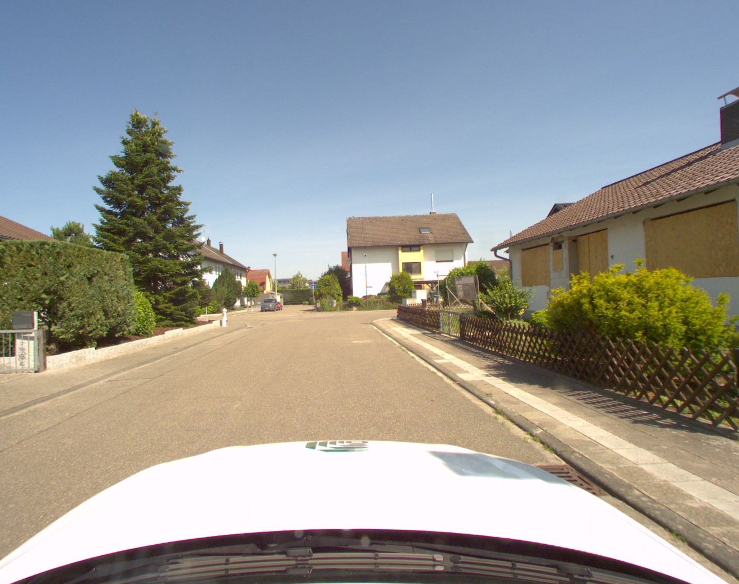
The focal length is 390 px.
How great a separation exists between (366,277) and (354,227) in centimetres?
655

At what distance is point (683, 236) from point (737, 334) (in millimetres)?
6228

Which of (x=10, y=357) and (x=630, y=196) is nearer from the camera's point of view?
(x=10, y=357)

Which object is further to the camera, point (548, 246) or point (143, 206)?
point (143, 206)

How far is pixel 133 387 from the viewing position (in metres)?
6.24

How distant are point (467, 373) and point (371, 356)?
8.97 ft

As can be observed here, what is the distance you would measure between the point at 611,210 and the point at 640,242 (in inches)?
46.9

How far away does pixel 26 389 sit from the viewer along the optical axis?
611 centimetres

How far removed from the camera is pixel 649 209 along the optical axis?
11.2 metres

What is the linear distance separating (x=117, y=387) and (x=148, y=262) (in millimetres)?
10942

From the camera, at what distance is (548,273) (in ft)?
52.7

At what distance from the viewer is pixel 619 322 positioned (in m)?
5.76

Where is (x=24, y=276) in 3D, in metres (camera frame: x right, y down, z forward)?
(-7.90, -0.35, 8.03)

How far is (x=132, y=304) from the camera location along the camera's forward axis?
37.7 ft

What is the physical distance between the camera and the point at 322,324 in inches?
767

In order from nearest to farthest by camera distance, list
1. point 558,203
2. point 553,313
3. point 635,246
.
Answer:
point 553,313 < point 635,246 < point 558,203

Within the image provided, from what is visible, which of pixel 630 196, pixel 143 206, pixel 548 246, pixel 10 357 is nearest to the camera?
pixel 10 357

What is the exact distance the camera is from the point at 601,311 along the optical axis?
19.6 feet

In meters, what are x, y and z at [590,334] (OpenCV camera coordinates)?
(3.21, 0.62, 6.04)

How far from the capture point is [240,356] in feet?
31.0

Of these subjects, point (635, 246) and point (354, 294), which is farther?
point (354, 294)

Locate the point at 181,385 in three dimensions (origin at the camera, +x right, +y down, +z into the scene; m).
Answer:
(-3.26, 1.60, 6.33)

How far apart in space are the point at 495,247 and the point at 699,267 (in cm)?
933
